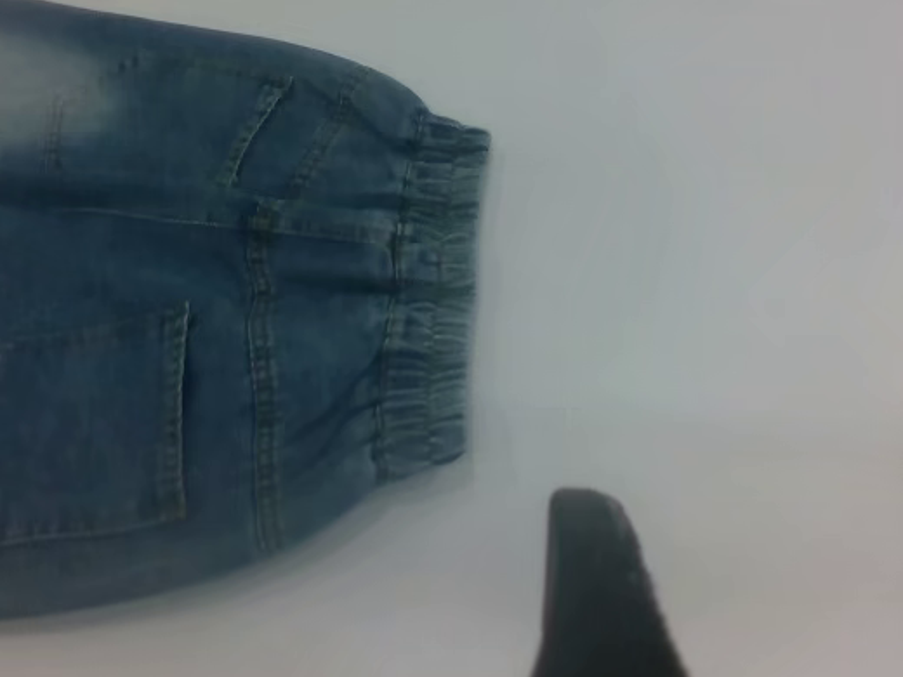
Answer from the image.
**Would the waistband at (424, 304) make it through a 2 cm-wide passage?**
No.

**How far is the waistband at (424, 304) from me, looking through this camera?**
Around 531 mm.

